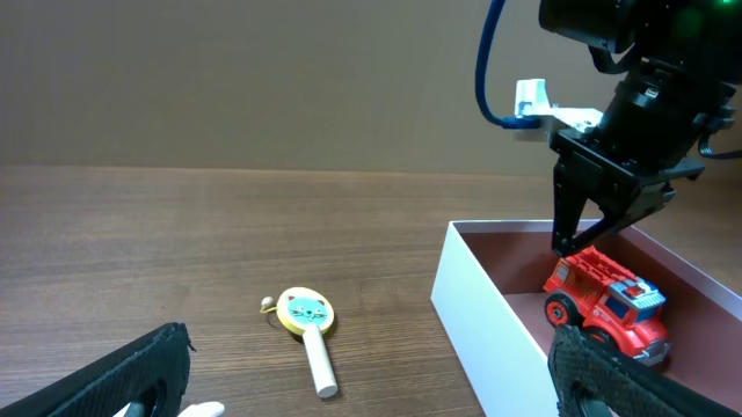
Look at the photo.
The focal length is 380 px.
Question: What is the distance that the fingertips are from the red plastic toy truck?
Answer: 11.5 inches.

